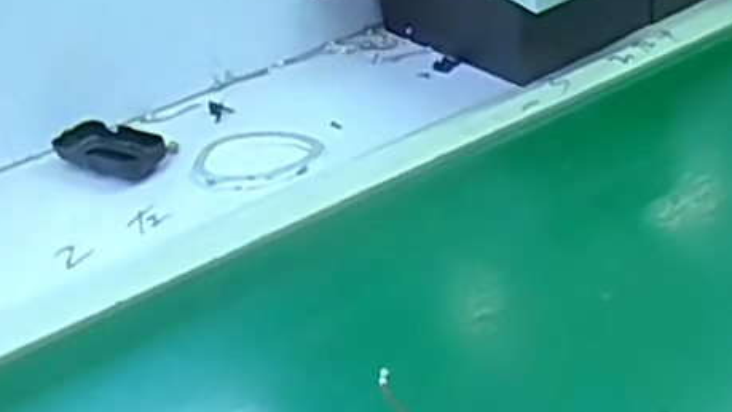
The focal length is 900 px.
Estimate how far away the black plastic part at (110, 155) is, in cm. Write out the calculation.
Endpoints: (55, 137), (162, 161)
Physical size ≈ 10.2 cm
Apparent size = sqrt((162 - 55)^2 + (161 - 137)^2) = 110 px
Depth = focal length * physical size / apparent size = 900 * 10.2 / 110 = 83.5 cm
